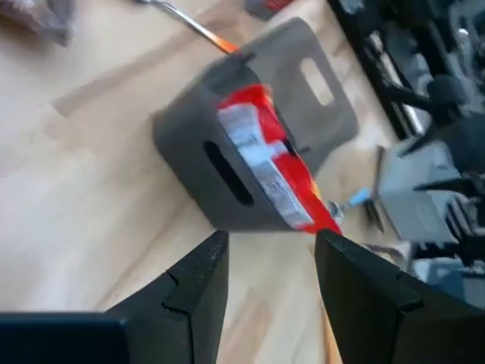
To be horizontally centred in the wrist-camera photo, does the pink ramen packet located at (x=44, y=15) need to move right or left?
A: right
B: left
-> A
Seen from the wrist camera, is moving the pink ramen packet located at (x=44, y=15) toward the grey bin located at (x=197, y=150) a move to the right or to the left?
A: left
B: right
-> B
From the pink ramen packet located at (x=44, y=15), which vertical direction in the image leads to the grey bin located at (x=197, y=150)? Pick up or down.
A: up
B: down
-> B
